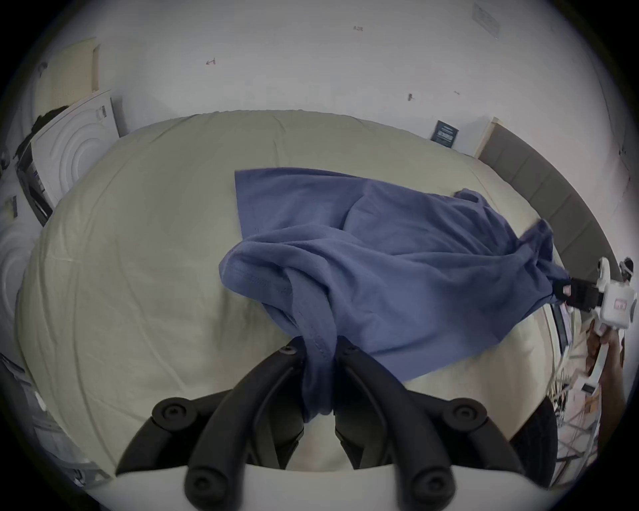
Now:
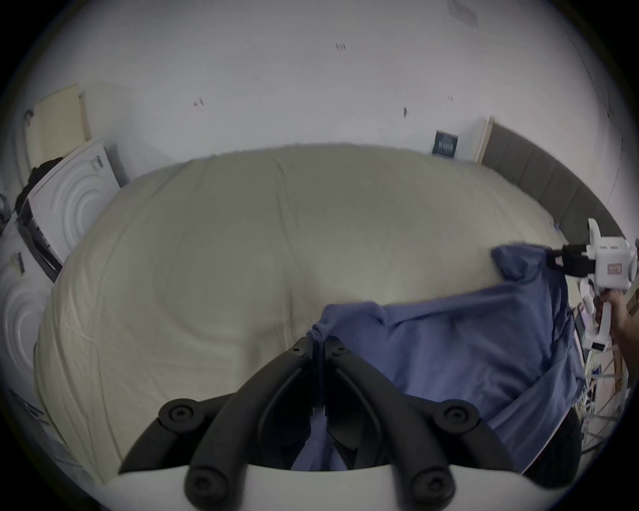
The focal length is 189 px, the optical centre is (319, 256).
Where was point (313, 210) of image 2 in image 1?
[307, 158]
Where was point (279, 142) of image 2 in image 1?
[283, 107]
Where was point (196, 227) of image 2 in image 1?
[197, 162]
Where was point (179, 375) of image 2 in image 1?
[161, 277]
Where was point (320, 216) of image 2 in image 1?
[313, 163]
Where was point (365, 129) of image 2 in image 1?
[368, 107]
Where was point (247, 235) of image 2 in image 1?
[244, 169]
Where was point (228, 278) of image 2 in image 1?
[222, 199]
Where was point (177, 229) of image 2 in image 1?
[179, 164]
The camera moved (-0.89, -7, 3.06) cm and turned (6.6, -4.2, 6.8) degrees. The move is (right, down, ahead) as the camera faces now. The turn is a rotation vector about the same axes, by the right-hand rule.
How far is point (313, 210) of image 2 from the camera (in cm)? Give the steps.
Same point in image 1: (307, 158)
Lens distortion: too large to triangulate
Depth ≈ 34.9 cm
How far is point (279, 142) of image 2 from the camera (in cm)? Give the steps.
Same point in image 1: (283, 107)
Lens distortion: too large to triangulate
Depth ≈ 77.2 cm
